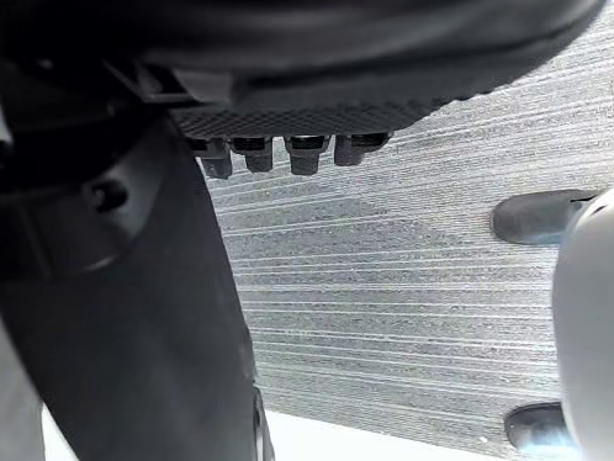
- What depth would a depth sensor at the camera report for the spot at pixel [289, 111], in m? Answer in a sentence.
- The spot at pixel [289, 111] is at a depth of 0.068 meters.
- i need the depth for the spot at pixel [522, 257]
(Unit: m) Answer in a sentence.
- Relative to the camera, the spot at pixel [522, 257] sits at a depth of 0.561 meters.
- How far is the spot at pixel [301, 280] away from the spot at pixel [396, 313], in m? Answer in a sentence.
- Between the spot at pixel [301, 280] and the spot at pixel [396, 313], the distance is 0.183 meters.
- How far away does the spot at pixel [102, 411] sit from the point where this was shot, in m? Answer in a sentence.
- The spot at pixel [102, 411] appears at a camera distance of 0.057 meters.
- Depth of the spot at pixel [462, 450] from the viewer, in m? Answer in a sentence.
- The spot at pixel [462, 450] is at a depth of 0.606 meters.
- distance camera the spot at pixel [396, 313]
(Unit: m) Answer in a sentence.
- The depth of the spot at pixel [396, 313] is 0.642 meters.
- How far away from the viewer does the spot at pixel [380, 416] sit, in m? Answer in a sentence.
- From where the picture was taken, the spot at pixel [380, 416] is about 0.663 meters away.
- Work out how far the spot at pixel [301, 280] is from the camera's viewpoint. (Unit: m) Answer in a sentence.
- The z-distance from the camera to the spot at pixel [301, 280] is 0.712 meters.
